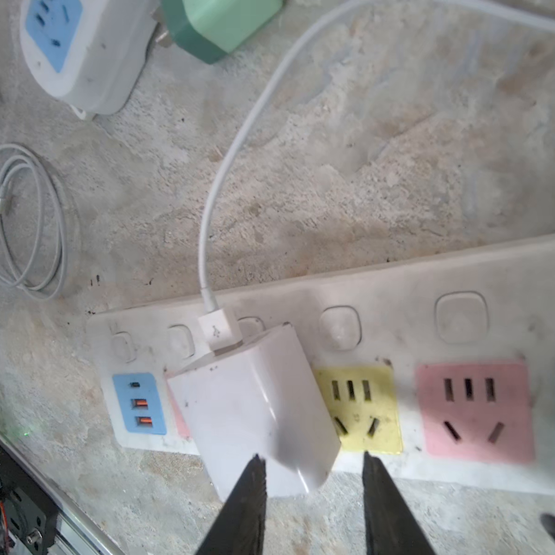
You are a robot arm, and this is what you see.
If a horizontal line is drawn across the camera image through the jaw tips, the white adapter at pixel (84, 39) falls above it.
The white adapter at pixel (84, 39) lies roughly 0.21 meters from the fingertips.
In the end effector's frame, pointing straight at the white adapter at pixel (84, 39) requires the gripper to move up.
